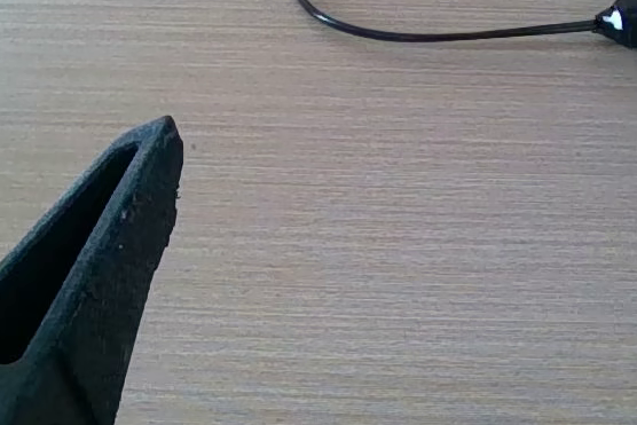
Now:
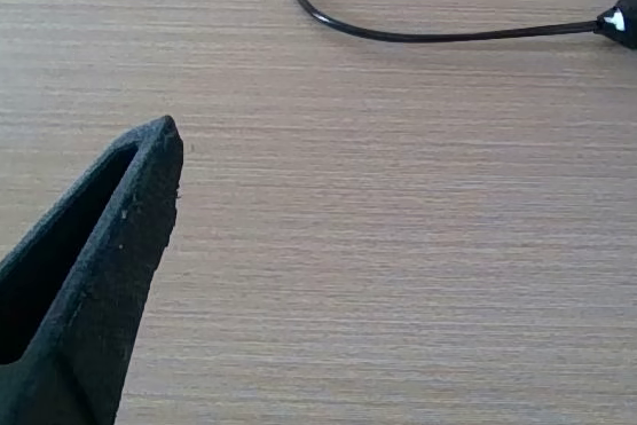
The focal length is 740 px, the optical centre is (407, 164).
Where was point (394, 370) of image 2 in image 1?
[394, 365]
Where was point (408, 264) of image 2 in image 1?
[408, 260]
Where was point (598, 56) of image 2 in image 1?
[596, 55]
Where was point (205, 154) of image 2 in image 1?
[206, 152]
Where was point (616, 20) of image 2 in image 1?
[614, 19]
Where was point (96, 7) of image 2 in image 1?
[98, 7]
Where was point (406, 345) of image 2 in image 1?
[405, 340]
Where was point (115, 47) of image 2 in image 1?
[116, 46]
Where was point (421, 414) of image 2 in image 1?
[420, 408]
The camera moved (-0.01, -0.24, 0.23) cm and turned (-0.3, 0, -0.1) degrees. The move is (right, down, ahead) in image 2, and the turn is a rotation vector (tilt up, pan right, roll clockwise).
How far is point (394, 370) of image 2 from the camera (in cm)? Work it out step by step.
Same point in image 1: (394, 365)
Lens distortion: small
With the camera's turn undone = (394, 365) rotated by (0.3, 0, 0.1) degrees = (394, 361)
Disparity in y = 361 - 370 = -9 px, too small to triangulate
Estimated depth ≈ 25.4 cm
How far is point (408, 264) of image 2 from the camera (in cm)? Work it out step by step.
Same point in image 1: (408, 260)
Lens distortion: small
With the camera's turn undone = (408, 260) rotated by (0.3, 0, 0.1) degrees = (408, 256)
Disparity in y = 256 - 264 = -8 px, too small to triangulate
Estimated depth ≈ 27.7 cm
